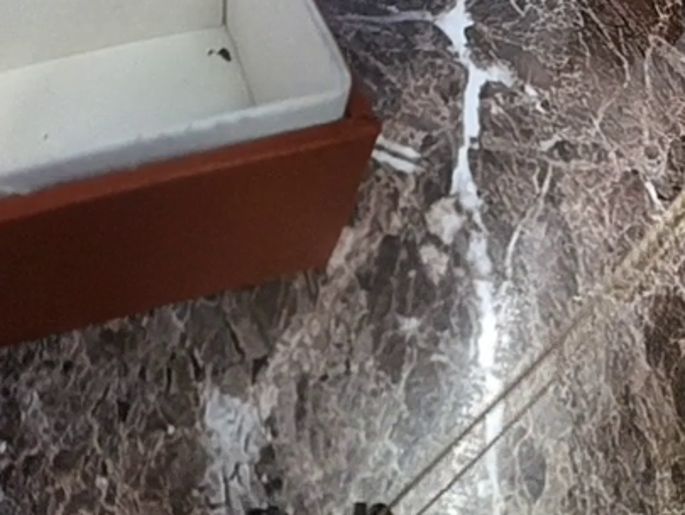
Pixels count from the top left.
Looking at this photo, what's the depth of the surface at (219, 295)?
(a) 141 millimeters
(b) 55 millimeters
(c) 226 millimeters
(d) 88 millimeters
=> a
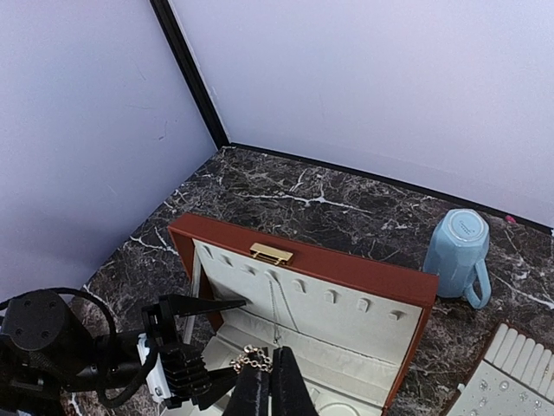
Looking at this photo, what's the depth of the surface at (485, 204)?
(a) 440 millimeters
(b) 311 millimeters
=> a
